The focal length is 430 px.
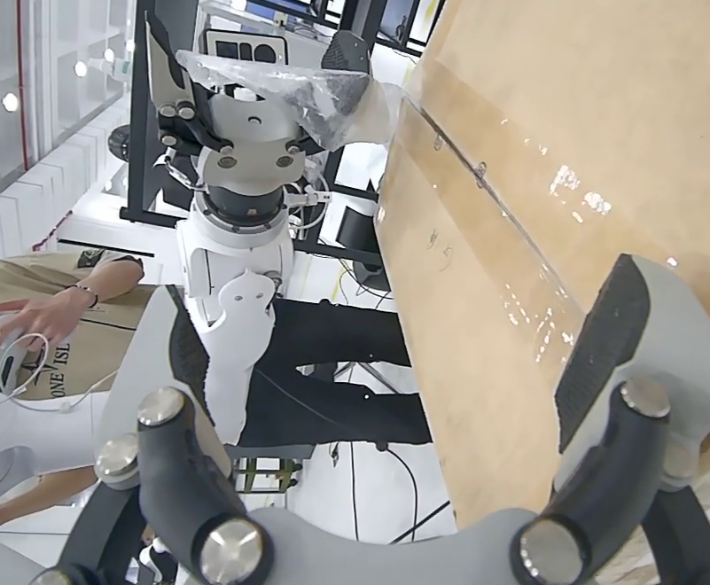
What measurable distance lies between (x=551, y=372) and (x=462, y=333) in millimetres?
62

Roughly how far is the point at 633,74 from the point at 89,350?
112.9cm

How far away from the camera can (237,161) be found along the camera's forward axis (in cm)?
30.0

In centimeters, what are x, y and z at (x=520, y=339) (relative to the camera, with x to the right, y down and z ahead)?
(6.1, 1.9, 15.8)

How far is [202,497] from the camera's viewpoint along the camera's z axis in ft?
0.237

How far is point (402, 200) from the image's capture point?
30.8cm

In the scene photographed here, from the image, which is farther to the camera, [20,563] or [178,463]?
[20,563]

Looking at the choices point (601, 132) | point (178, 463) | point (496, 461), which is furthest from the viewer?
point (496, 461)

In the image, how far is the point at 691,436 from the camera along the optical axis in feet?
0.235

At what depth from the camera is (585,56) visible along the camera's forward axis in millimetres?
134

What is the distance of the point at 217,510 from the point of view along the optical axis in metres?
0.071

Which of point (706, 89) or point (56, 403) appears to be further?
point (56, 403)

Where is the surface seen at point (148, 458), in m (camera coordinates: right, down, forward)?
(-0.034, 0.027, 0.077)

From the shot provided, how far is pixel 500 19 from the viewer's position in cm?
20.2

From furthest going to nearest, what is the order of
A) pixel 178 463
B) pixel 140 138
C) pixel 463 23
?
pixel 140 138, pixel 463 23, pixel 178 463

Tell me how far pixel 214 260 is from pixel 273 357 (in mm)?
631

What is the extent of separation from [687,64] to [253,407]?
37.30 inches

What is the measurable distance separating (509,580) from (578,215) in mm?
109

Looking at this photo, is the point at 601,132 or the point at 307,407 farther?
the point at 307,407

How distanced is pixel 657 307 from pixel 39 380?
115.0 centimetres

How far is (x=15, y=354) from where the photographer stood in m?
0.956

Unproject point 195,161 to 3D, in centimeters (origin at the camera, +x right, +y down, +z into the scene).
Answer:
(-11.2, -8.8, 30.3)

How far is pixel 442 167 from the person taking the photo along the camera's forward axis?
0.243 meters
